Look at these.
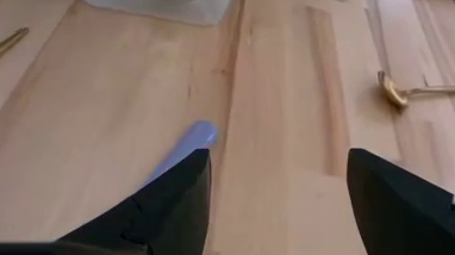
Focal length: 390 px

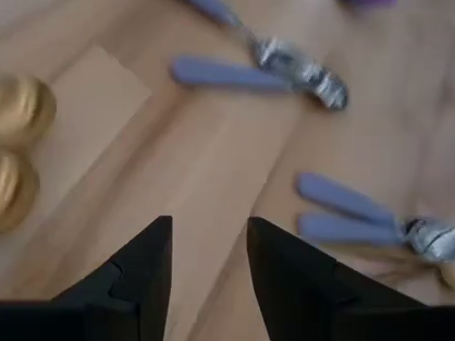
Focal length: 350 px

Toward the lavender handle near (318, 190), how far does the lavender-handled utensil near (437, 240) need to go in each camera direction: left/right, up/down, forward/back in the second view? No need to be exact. Left: 11 centimetres, up: 4 centimetres and back: 3 centimetres
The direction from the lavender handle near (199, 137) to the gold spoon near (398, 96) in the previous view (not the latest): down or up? Up
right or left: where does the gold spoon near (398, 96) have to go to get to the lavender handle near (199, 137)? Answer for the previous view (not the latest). Left
